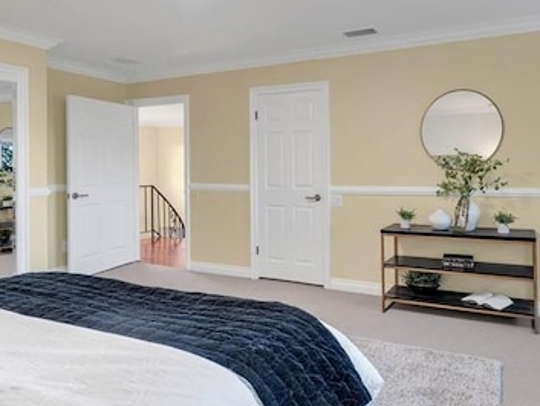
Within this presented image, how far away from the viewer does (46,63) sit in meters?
4.33

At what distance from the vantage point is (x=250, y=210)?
482 cm

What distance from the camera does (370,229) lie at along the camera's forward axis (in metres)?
4.02

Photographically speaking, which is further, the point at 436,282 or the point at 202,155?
the point at 202,155

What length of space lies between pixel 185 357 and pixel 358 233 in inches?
119

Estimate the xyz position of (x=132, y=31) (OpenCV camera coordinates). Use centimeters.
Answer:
(-118, -153, 384)

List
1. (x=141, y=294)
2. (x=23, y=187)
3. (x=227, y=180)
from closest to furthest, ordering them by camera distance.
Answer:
(x=141, y=294) < (x=23, y=187) < (x=227, y=180)

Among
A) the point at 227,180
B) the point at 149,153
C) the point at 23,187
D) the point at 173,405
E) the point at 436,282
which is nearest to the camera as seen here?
the point at 173,405

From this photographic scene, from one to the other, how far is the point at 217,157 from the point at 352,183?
1.73 meters

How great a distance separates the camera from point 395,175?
3831 millimetres

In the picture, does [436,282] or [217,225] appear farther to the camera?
[217,225]

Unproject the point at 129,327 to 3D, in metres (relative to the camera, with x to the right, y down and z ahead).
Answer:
(-0.47, 0.42, 1.62)

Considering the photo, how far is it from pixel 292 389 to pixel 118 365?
52 cm

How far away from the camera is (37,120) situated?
4.17 m

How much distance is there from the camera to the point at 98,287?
2175mm

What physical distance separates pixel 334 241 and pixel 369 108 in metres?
1.39

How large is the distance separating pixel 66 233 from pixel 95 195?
0.51m

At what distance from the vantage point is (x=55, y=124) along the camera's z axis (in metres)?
5.07

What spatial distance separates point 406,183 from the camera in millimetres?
3772

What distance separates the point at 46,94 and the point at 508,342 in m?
4.67

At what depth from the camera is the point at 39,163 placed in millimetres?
4206

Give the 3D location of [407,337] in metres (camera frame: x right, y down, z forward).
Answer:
(1.02, 0.97, 2.99)

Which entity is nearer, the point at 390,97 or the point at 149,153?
the point at 390,97
